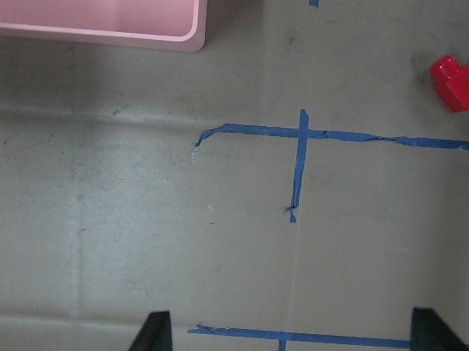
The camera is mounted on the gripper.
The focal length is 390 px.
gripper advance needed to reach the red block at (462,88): 0.26 meters.
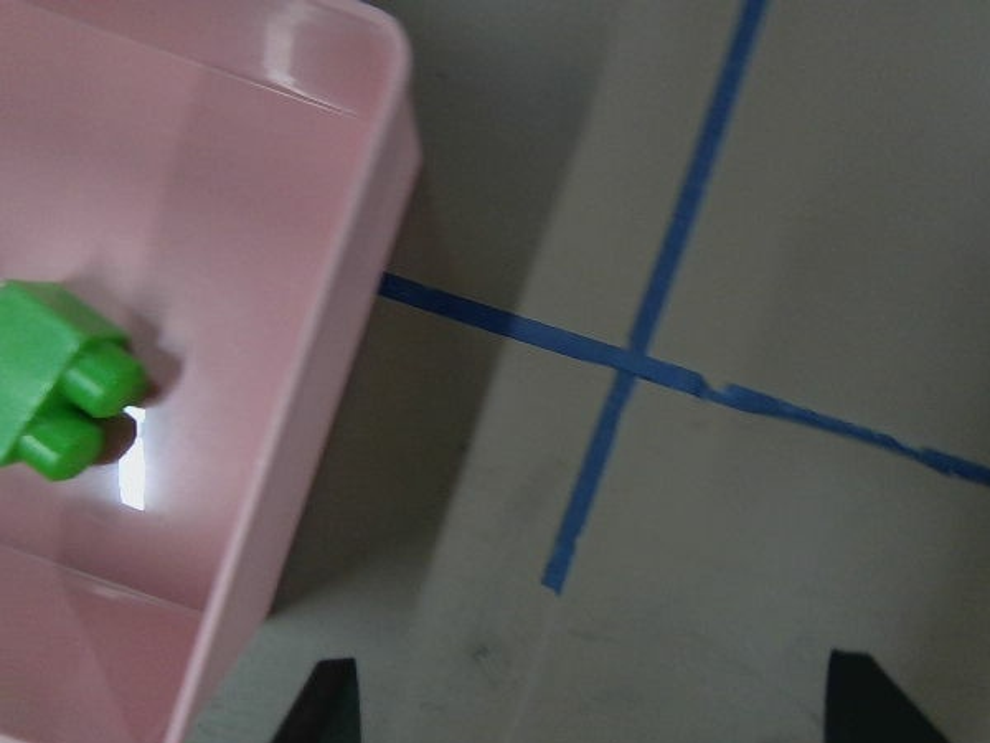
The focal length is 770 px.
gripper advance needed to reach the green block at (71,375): 0.14 meters.
